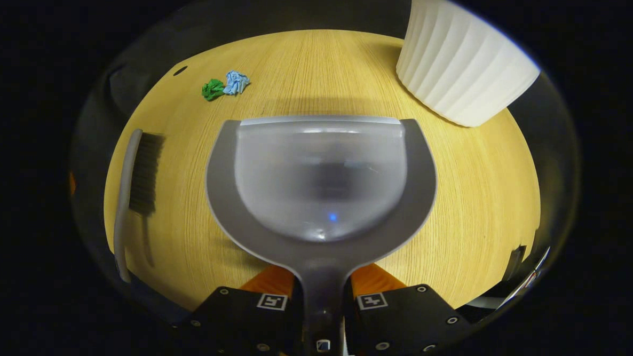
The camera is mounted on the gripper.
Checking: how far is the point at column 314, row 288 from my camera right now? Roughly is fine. 89 millimetres
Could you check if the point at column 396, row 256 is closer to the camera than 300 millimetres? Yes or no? yes
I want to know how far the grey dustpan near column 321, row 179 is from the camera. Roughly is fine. 155 millimetres
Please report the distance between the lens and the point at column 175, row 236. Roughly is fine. 141 millimetres
